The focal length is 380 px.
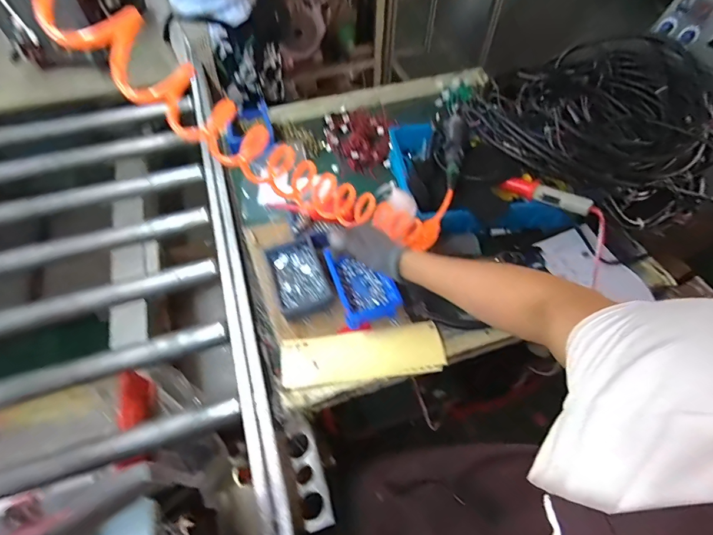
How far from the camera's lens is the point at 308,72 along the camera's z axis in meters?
2.043

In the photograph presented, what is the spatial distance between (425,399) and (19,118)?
1448mm

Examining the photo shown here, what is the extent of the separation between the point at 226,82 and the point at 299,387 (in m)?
1.061

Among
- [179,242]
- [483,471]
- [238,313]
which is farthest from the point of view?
[179,242]

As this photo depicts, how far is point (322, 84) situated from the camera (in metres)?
2.109

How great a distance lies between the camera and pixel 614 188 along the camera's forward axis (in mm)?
748

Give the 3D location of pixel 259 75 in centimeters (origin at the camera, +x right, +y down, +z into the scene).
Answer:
(-33.3, -66.2, 132.3)

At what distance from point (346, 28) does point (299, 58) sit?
0.894 feet

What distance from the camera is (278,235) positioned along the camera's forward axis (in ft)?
2.615

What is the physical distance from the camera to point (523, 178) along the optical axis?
2.500 ft

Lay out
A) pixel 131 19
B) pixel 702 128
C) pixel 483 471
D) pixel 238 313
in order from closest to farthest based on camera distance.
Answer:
pixel 131 19, pixel 483 471, pixel 238 313, pixel 702 128

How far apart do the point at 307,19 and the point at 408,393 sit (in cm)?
164.9

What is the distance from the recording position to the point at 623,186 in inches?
29.53

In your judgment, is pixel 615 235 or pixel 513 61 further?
pixel 513 61

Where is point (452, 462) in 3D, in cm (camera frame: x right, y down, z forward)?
(12.9, 26.3, 51.7)

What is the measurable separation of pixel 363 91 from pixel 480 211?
515 mm

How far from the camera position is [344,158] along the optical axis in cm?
89.9

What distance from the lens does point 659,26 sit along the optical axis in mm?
873

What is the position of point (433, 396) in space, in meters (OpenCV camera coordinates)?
(0.211, 0.355, 1.056)

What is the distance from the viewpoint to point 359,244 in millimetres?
537

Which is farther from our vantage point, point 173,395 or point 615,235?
point 173,395

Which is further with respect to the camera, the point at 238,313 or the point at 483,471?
the point at 238,313

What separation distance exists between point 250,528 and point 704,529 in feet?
1.768
